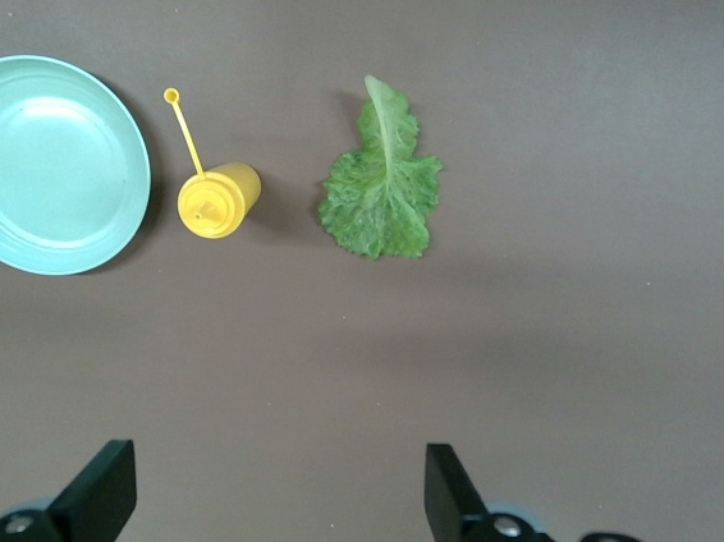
From the camera's view, to which side is the gripper displaced from the leaf, left or right?
left
Which border of the image, left or right, is nearer to the plate at 40,162?
left
